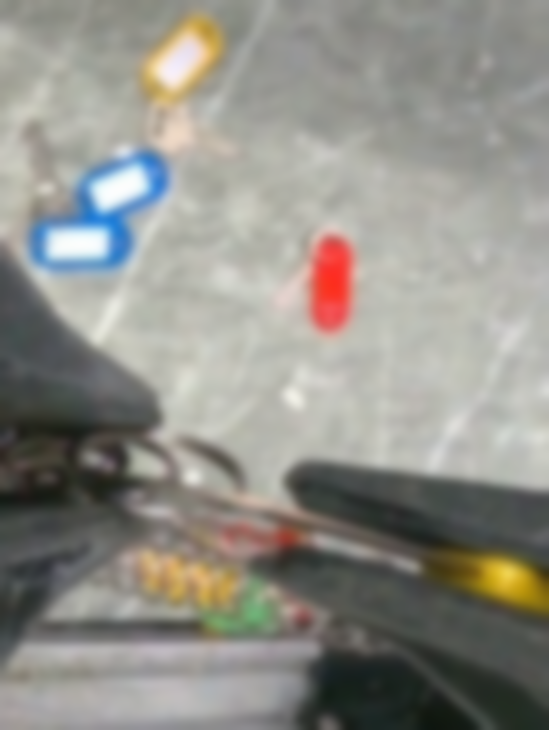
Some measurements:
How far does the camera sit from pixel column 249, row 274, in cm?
55.8

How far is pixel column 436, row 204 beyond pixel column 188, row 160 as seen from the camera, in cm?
8.2

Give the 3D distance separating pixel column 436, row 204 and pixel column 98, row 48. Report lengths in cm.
20.8

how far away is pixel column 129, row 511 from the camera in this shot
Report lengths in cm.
13.6

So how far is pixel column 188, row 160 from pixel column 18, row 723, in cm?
28.2

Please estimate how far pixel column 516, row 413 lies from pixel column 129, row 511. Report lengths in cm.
55.1

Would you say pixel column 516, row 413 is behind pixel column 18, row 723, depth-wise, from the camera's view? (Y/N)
Y

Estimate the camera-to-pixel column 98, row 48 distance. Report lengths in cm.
51.1

